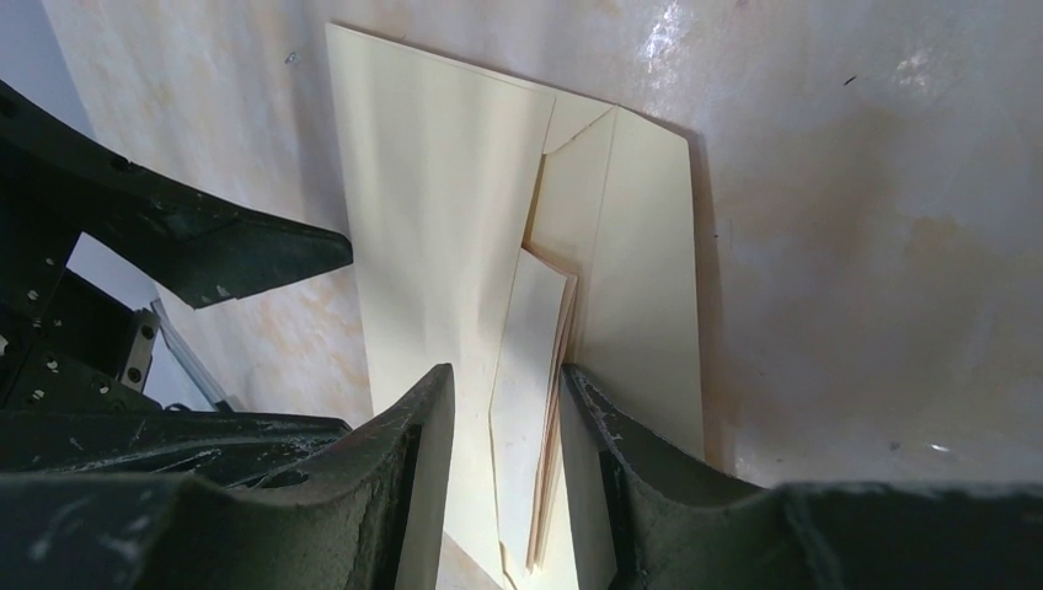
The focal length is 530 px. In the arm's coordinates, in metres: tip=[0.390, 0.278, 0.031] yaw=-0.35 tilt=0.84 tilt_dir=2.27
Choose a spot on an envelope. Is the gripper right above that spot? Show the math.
Envelope: at (493, 162)
Spot straight below the gripper: (533, 356)
Gap right in the picture ~ -0.014 m
Gap up in the picture ~ 0.053 m
Picture right, in the arm's axes = (cos(yaw), sin(yaw)) = (cos(-0.35), sin(-0.35)) = (0.939, -0.343)
Picture up, in the arm's axes = (-sin(yaw), cos(yaw)) = (0.343, 0.939)
Move = gap right * picture right + gap up * picture up = -0.014 * (0.939, -0.343) + 0.053 * (0.343, 0.939) = (0.005, 0.055) m
New position = tip + move = (0.390, 0.278) + (0.005, 0.055) = (0.395, 0.333) m
Length of the move = sqrt(0.005**2 + 0.055**2) = 0.055 m
Lined up (within 0.02 m)? 0.055 >= 0.02, so no
